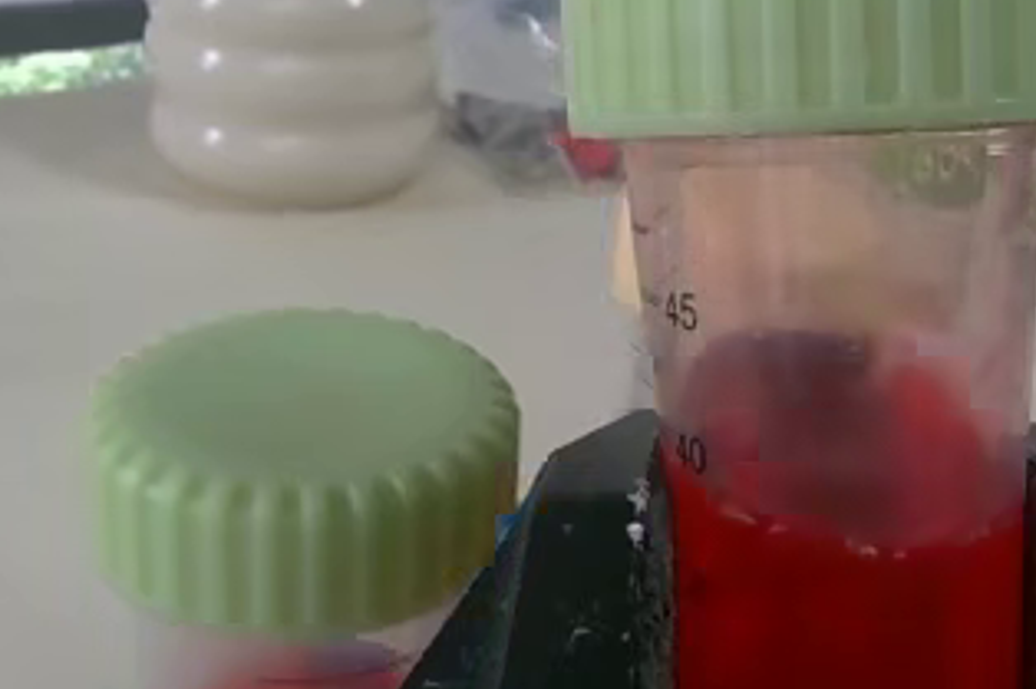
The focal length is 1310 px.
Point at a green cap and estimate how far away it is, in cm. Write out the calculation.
Position in the image: (305, 469)
Opposite edges: (97, 473), (516, 473)
Apparent size = 516 − 97 = 419 px
Actual size ≈ 3.0 cm
Distance = focal length × actual size / apparent size = 1310 × 3.0 / 419 = 9.4 cm
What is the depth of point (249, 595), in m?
0.092
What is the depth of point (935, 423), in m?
0.078
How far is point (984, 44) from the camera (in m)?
0.071
